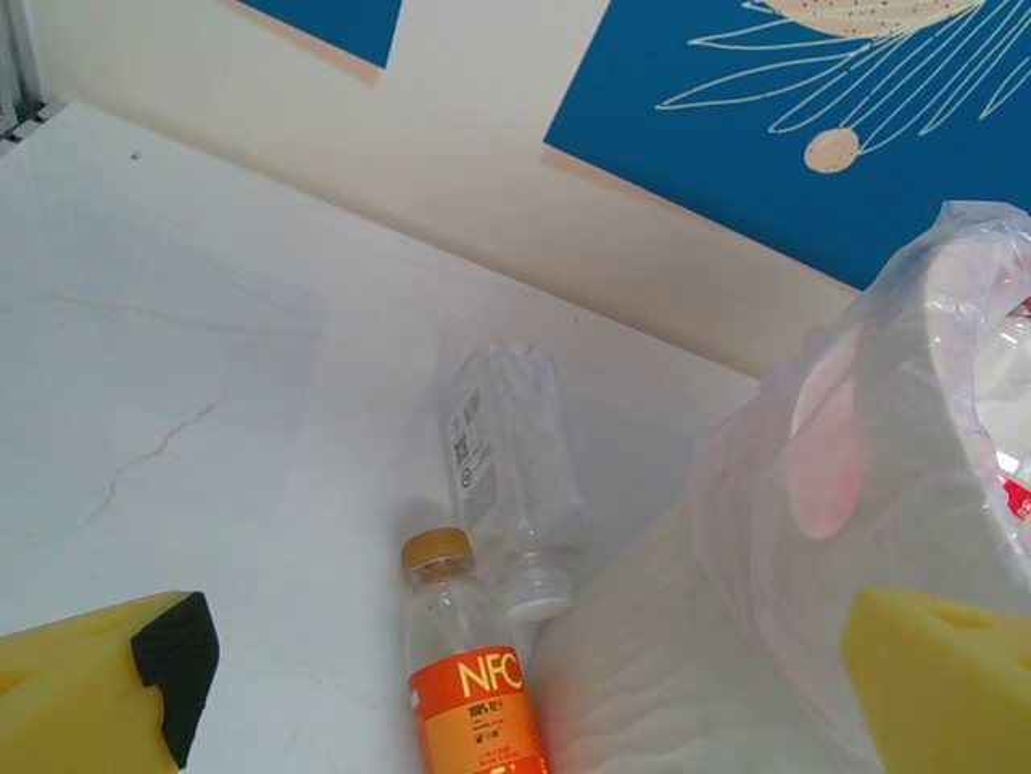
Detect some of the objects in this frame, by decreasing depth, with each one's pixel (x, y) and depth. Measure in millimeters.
1. blue poster: [827, 134]; 440 mm
2. clear plastic bottle: [514, 479]; 356 mm
3. clear plastic bottle: [472, 710]; 296 mm
4. white trash bin: [865, 458]; 160 mm

